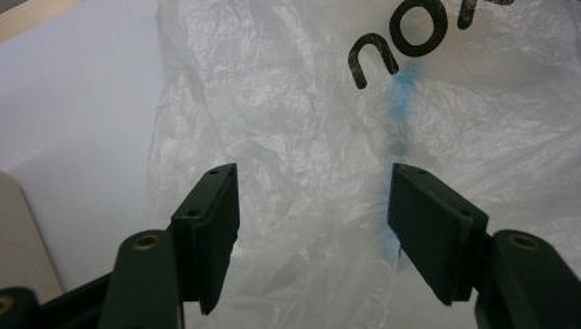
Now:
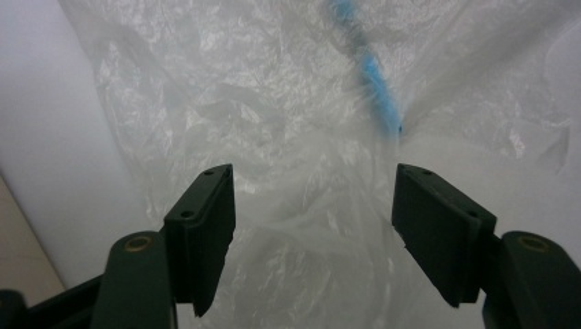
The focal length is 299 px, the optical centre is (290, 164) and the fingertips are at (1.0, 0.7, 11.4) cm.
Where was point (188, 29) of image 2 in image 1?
[243, 81]
